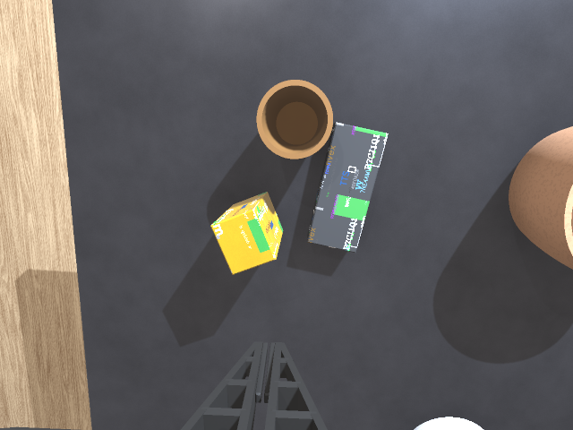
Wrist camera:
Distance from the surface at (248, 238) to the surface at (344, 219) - 85 mm
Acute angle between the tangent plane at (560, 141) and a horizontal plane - 85 deg
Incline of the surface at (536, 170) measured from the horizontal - 85 deg
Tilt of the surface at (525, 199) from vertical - 6 deg
